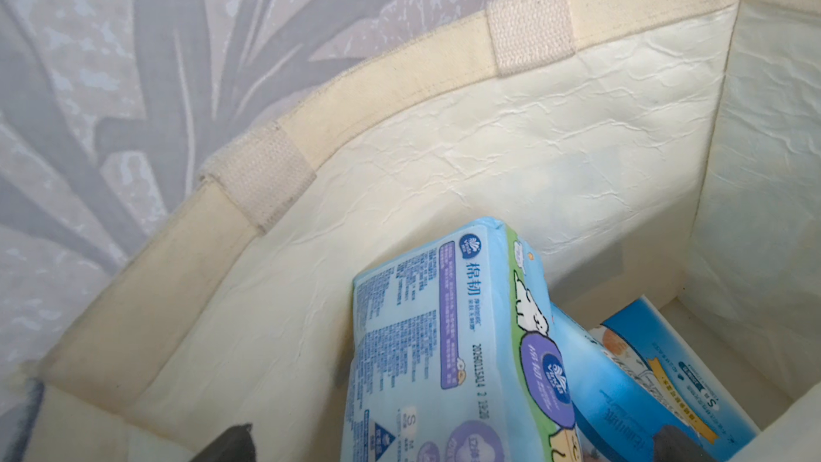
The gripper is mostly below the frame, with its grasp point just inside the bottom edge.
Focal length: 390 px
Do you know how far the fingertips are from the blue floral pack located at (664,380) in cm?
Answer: Around 22.1 centimeters to the blue floral pack located at (664,380).
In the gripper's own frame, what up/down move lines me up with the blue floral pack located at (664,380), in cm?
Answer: In the end effector's frame, the vertical correction needed to align with the blue floral pack located at (664,380) is 11.6 centimeters down.
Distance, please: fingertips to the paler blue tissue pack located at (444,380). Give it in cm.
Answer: The fingertips are 6.8 centimeters from the paler blue tissue pack located at (444,380).
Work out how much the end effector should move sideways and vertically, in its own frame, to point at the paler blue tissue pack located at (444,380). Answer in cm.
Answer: The sideways and vertical offset from the gripper's axis to the paler blue tissue pack located at (444,380) is 0.5 centimeters to the left and 3.9 centimeters down.
